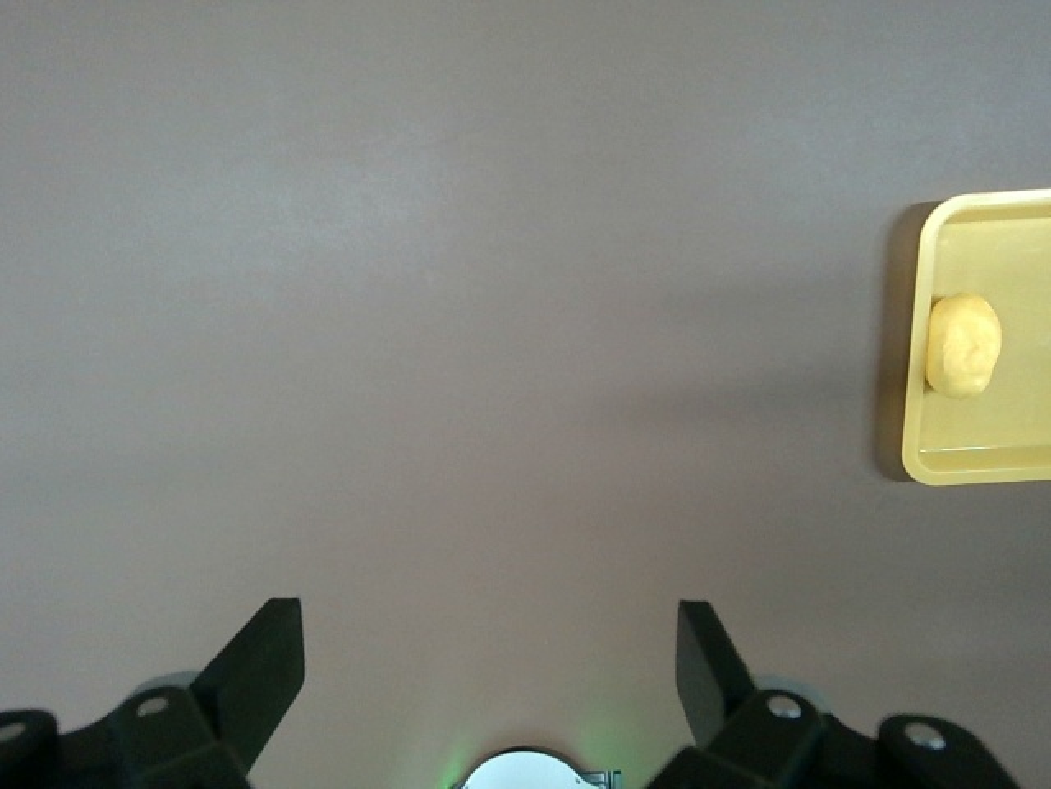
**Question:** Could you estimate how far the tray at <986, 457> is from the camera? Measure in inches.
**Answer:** ~23.7 inches

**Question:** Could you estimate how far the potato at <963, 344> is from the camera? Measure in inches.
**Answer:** ~21.5 inches

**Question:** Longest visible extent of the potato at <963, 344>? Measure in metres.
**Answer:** ~0.092 metres

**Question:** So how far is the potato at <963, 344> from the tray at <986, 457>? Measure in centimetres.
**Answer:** ~13.3 centimetres

